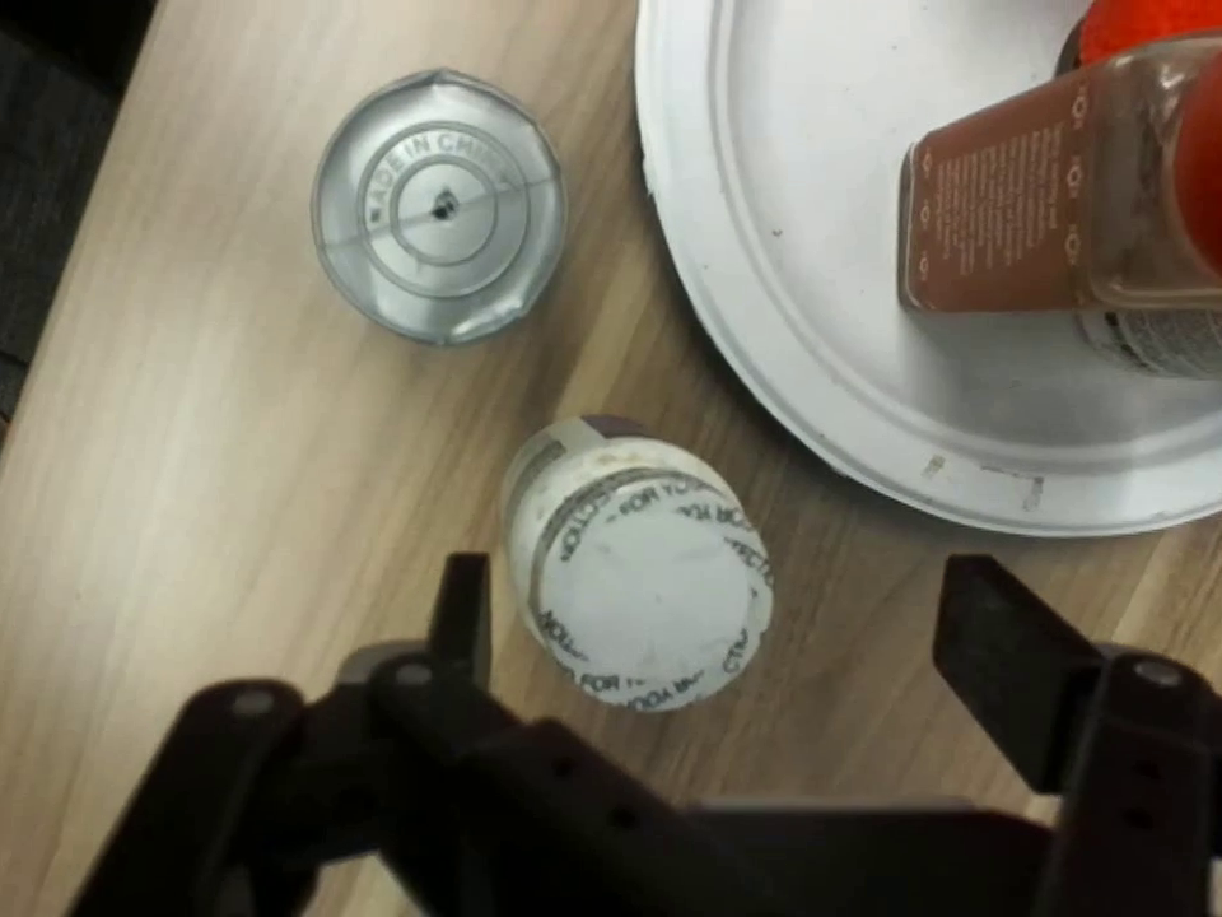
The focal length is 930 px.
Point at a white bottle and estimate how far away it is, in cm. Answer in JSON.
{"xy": [649, 597], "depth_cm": 15.2}
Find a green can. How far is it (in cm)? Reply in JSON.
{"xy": [441, 210], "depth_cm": 16.0}
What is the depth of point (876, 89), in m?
0.224
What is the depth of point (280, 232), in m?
0.219
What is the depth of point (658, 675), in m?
0.154
